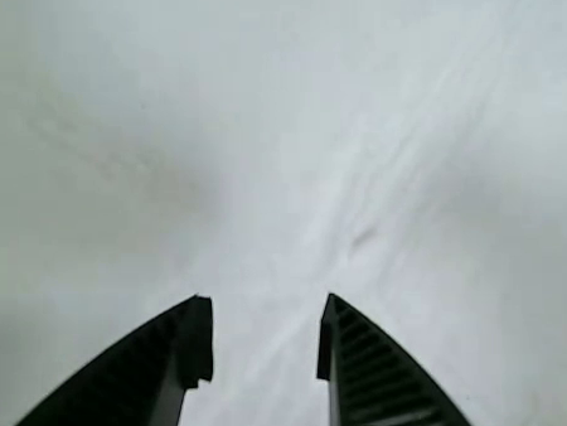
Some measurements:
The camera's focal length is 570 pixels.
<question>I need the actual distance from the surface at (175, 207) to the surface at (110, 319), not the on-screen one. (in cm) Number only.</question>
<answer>4.1</answer>
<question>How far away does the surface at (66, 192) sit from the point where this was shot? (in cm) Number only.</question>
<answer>18.1</answer>
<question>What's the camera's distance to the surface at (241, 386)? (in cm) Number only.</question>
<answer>17.4</answer>
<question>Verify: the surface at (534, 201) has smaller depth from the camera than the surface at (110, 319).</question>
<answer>no</answer>
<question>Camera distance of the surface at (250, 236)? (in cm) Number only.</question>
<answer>18.6</answer>
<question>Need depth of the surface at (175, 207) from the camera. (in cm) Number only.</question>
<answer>18.5</answer>
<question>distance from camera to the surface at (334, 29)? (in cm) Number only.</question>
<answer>20.9</answer>
